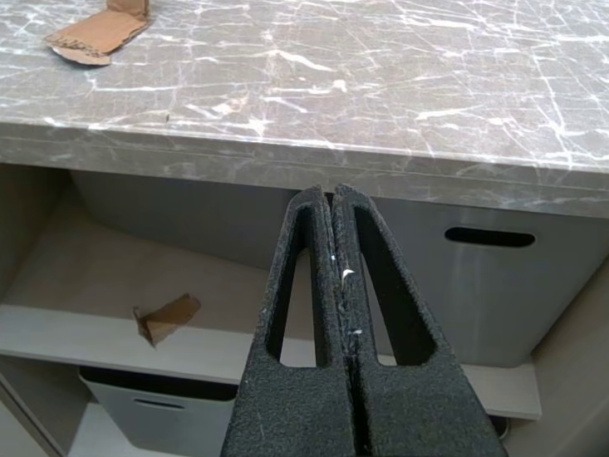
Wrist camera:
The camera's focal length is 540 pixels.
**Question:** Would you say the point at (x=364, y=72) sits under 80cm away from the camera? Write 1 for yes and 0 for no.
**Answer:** 1

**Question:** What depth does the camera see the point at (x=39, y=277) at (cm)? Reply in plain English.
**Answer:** Estimated at 75.2cm.

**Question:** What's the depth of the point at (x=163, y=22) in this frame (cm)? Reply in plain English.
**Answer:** Roughly 41.6cm from the viewpoint.

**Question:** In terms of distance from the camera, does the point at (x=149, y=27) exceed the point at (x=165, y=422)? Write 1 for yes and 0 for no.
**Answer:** 0

